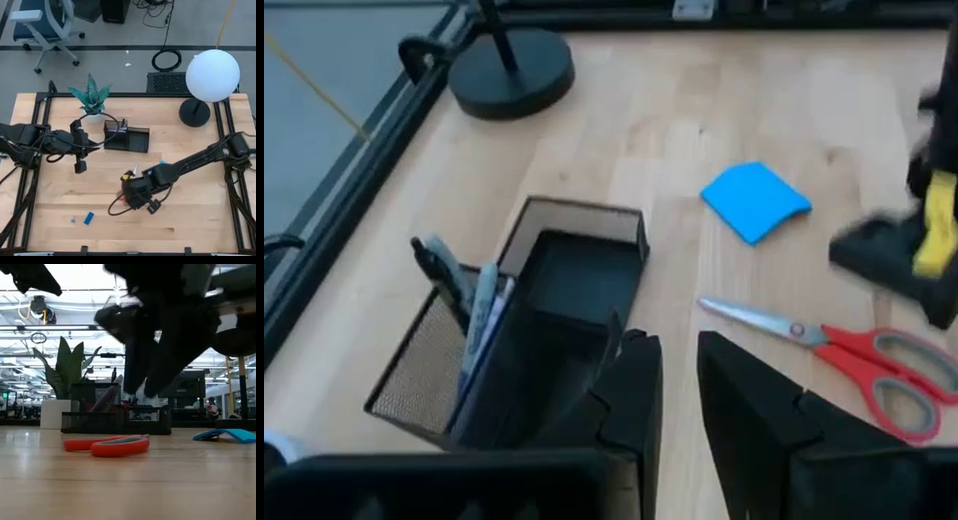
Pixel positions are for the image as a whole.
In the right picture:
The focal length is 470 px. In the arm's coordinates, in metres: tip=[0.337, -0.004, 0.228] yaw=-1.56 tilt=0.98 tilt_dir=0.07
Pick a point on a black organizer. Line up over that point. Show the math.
Black organizer: at (585, 218)
Where the gripper would land: (678, 510)
Gap right in the picture ≈ -0.067 m
Gap up in the picture ≈ 0.219 m
Picture right, in the arm's axes = (cos(yaw), sin(yaw)) = (cos(-1.56), sin(-1.56)) = (0.011, -1.000)
Picture up, in the arm's axes = (-sin(yaw), cos(yaw)) = (1.000, 0.011)
Move = gap right · picture right + gap up · picture up = -0.067 · (0.011, -1.000) + 0.219 · (1.000, 0.011) = (0.218, 0.069) m
Goal = tip + move = (0.337, -0.004) + (0.218, 0.069) = (0.555, 0.065) m
Distance to move = √(0.218² + 0.069²) = 0.229 m
Already lined up (within 0.02 m)? 0.229 ≥ 0.02, so no
